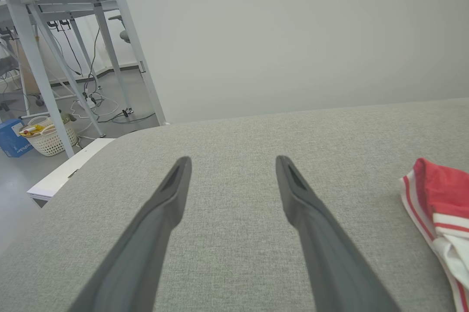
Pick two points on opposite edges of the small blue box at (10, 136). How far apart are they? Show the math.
True size ≈ 22.5 cm
Endpoints: (3, 122), (20, 155)
Size in the image = √((20 - 3)² + (155 - 122)²) = 37 px
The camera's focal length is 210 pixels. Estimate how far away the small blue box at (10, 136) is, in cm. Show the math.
Depth = focal length · true size / size in the image = 210 · 22.5 / 37 = 127.7 cm
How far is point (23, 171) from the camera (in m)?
1.184
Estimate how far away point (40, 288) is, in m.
0.203
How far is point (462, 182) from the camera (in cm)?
17.6
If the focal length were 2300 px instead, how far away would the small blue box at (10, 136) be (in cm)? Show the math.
Depth = focal length · true size / size in the image = 2300 · 22.5 / 37 = 1398.6 cm
